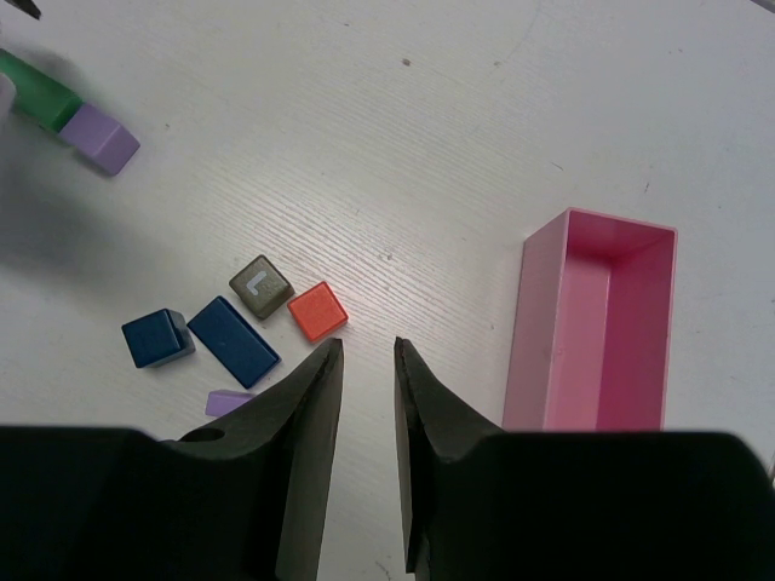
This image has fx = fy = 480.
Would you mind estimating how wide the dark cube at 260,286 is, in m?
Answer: 0.030 m
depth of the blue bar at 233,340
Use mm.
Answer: 314 mm
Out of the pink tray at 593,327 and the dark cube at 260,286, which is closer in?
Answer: the dark cube
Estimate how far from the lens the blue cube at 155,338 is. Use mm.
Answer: 295 mm
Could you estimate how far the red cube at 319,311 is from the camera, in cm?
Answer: 30.8 cm
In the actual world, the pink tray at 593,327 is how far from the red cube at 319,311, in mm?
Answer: 204 mm
